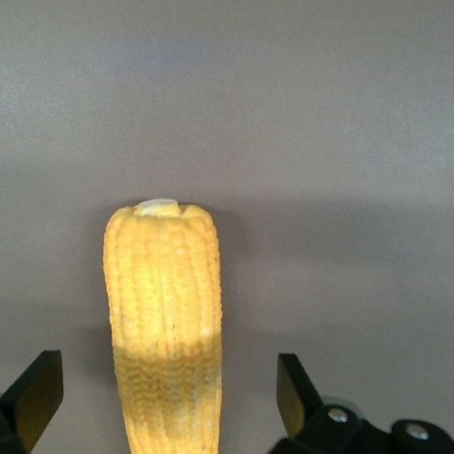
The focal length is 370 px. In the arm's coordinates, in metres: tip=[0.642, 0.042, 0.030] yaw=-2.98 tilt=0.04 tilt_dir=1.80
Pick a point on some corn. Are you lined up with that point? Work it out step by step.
Corn: pixel (162, 254)
Going straight down, the gripper lands at: (173, 361)
Offset right in the picture: about -0.002 m
Offset up in the picture: about 0.053 m
Picture right, in the arm's axes = (cos(yaw), sin(yaw)) = (cos(-2.98), sin(-2.98)) = (-0.987, -0.161)
Picture up, in the arm's axes = (-sin(yaw), cos(yaw)) = (0.161, -0.987)
Move = offset right * picture right + offset up * picture up = -0.002 * (-0.987, -0.161) + 0.053 * (0.161, -0.987) = (0.011, -0.052) m
Target = tip + move = (0.642, 0.042) + (0.011, -0.052) = (0.653, -0.010) m
Length of the move = sqrt(0.011^2 + (-0.052)^2) = 0.053 m
Lined up (within 0.02 m)? 0.053 >= 0.02, so no
